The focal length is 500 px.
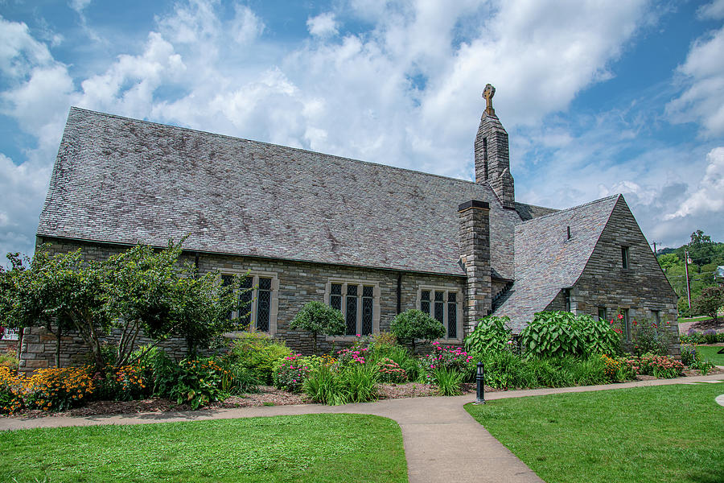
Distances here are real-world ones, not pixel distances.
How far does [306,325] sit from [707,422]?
1056 centimetres

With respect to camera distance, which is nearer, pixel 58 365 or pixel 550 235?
pixel 58 365

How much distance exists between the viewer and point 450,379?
13.4 m

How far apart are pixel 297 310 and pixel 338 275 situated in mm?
1980

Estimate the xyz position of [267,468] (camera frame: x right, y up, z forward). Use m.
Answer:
(-1.22, -2.94, 6.45)

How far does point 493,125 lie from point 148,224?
19474mm

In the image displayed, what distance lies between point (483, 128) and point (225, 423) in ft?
76.7

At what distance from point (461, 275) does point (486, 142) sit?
38.0ft

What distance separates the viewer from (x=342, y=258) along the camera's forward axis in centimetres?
1803

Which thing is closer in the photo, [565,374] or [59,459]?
[59,459]

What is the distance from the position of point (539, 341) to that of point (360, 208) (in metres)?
9.01

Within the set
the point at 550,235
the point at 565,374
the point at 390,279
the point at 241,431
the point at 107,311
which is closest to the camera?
the point at 241,431

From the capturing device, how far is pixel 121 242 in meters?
15.1

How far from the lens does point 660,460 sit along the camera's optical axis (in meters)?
6.72

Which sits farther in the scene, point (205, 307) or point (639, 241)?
point (639, 241)

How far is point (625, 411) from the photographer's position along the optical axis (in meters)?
10.1

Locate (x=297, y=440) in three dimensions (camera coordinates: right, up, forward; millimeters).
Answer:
(-1024, -3148, 7867)

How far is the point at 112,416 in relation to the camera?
10359mm

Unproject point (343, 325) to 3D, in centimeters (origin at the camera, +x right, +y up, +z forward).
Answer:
(-62, -277, 1639)

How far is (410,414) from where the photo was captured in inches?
412

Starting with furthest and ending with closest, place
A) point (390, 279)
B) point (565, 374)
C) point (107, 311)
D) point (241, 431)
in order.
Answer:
point (390, 279) > point (565, 374) > point (107, 311) > point (241, 431)

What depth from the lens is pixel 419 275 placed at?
1934 centimetres

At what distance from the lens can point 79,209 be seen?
15.7 m
